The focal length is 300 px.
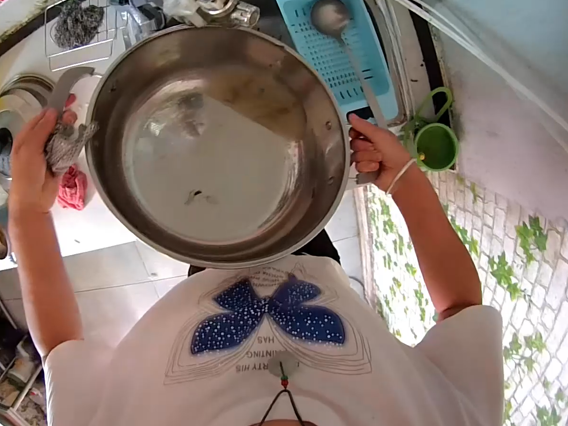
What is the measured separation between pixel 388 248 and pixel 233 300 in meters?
1.056

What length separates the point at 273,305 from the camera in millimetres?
279

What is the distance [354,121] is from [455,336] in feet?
1.003

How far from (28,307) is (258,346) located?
0.899 ft

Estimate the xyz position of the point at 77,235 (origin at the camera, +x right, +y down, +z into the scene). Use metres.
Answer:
(-0.521, 0.061, 0.614)

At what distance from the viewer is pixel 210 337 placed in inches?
9.81

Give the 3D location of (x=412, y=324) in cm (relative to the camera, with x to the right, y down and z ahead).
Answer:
(54.5, 45.6, 107.6)

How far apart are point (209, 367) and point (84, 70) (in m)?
0.355

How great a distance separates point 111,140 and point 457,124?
0.661 metres

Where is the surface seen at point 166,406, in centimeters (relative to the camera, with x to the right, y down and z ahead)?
(-8.7, 15.8, 18.5)

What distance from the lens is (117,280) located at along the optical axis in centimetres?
150.2

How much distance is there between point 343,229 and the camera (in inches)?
63.66

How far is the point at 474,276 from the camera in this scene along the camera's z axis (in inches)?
13.07

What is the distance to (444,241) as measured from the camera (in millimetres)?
338

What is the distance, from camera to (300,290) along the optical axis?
0.316m

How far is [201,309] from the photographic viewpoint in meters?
0.282

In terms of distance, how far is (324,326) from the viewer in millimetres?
252
